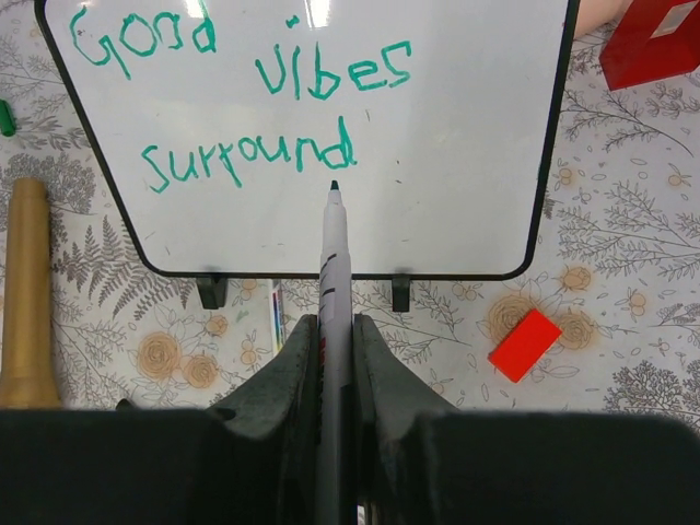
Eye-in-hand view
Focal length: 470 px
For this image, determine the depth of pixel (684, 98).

37.3 cm

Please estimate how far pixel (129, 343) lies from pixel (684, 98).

49.2 cm

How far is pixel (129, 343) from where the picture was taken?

39.8 cm

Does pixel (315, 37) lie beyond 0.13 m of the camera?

yep

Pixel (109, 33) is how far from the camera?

27.0 cm

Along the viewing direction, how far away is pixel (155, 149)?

31.4 cm

